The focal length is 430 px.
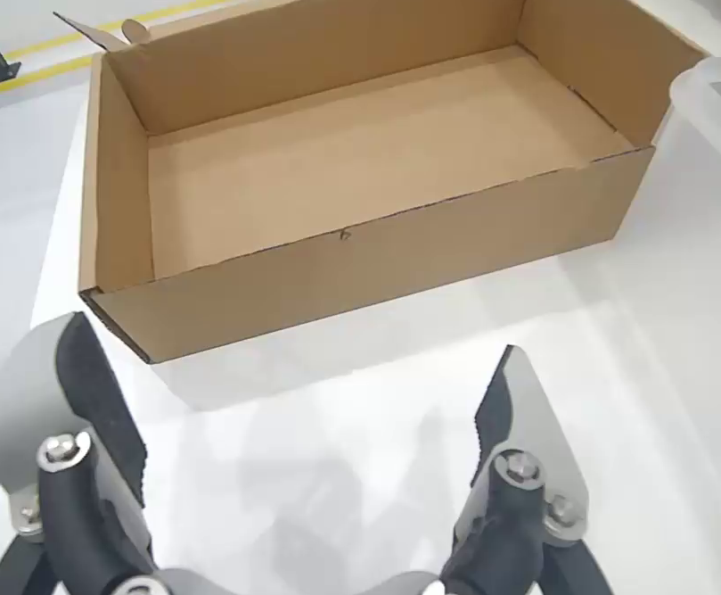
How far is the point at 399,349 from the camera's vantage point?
0.728 ft

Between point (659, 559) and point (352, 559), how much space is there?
0.12m

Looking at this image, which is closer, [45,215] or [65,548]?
[65,548]

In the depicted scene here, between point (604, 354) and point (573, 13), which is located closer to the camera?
point (604, 354)

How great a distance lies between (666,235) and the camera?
0.693 ft

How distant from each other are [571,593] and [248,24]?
1.112 feet

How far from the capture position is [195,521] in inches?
6.71

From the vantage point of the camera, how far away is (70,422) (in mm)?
77

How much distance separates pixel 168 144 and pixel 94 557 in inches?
12.24

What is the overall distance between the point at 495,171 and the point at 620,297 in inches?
4.18

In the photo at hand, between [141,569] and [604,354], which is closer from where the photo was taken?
[141,569]

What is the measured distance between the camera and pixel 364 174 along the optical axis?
0.963 ft

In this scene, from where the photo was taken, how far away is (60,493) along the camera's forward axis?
6.7 cm

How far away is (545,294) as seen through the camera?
0.793ft

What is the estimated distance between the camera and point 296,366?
21.4 cm

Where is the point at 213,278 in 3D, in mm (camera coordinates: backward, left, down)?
(-174, 61, -8)

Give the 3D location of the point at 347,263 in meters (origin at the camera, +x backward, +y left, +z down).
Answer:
(-0.199, 0.006, -0.015)

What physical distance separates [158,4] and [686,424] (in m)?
1.90

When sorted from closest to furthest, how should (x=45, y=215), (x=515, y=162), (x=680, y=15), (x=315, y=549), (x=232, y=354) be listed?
1. (x=315, y=549)
2. (x=232, y=354)
3. (x=515, y=162)
4. (x=680, y=15)
5. (x=45, y=215)

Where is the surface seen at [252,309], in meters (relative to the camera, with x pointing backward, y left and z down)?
(-0.200, 0.051, 0.005)

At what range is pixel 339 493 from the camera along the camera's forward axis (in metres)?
0.18

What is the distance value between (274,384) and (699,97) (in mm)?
201

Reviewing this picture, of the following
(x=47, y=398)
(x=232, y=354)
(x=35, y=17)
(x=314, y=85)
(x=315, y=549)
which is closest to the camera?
(x=47, y=398)
